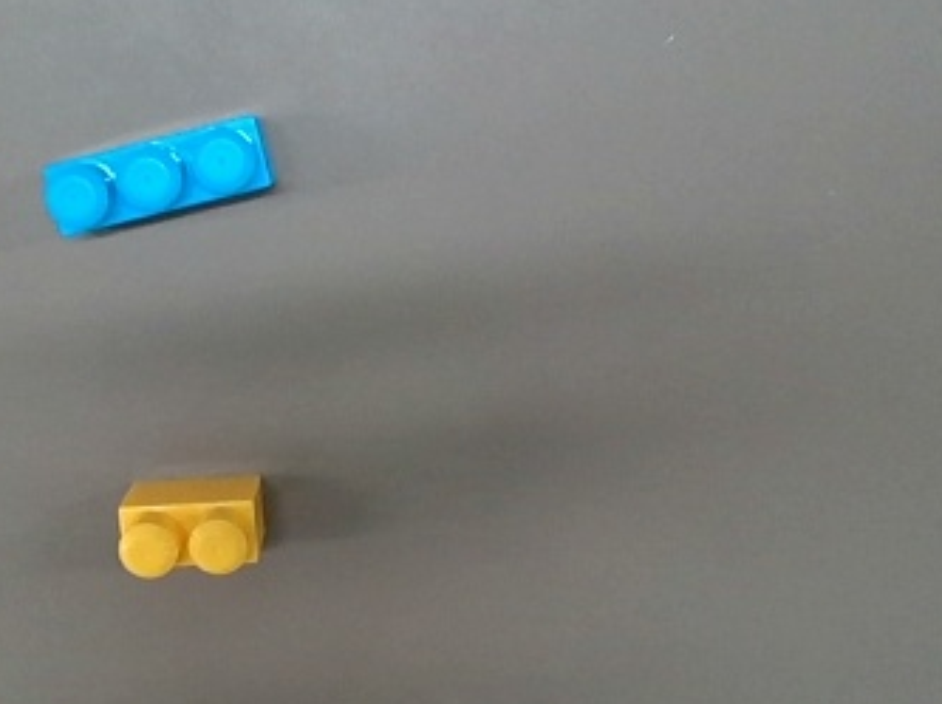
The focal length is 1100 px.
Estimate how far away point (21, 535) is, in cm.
54.4
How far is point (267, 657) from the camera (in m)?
0.56
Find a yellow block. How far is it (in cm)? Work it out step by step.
Pixel: (199, 524)
Edge pixels: (121, 531), (265, 522)
Apparent size = sqrt((265 - 121)**2 + (531 - 522)**2) = 144 px
Real size ~ 6.5 cm
Distance = focal length * real size / apparent size = 1100 * 6.5 / 144 = 49.7 cm
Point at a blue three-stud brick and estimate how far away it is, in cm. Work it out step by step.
Pixel: (219, 162)
Edge pixels: (46, 205), (268, 149)
Apparent size = sqrt((268 - 46)**2 + (205 - 149)**2) = 229 px
Real size ~ 9.6 cm
Distance = focal length * real size / apparent size = 1100 * 9.6 / 229 = 46.1 cm
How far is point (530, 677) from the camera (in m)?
0.56
